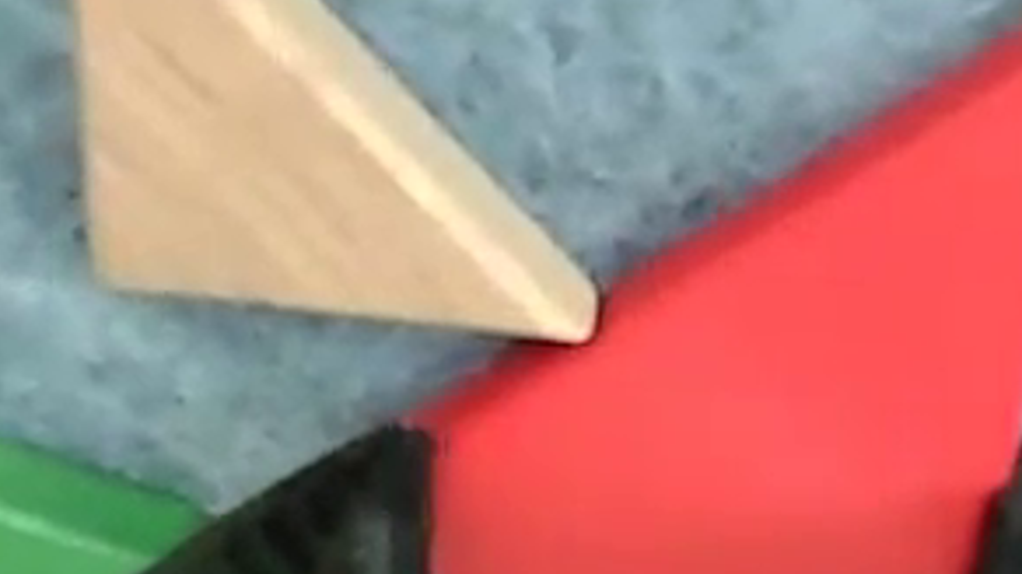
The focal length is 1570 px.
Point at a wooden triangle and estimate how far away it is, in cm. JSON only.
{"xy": [264, 162], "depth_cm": 10.2}
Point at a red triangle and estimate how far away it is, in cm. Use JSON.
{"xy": [715, 509], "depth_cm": 11.1}
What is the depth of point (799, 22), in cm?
10.4
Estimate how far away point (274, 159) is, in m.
0.102
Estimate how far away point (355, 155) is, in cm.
10.2
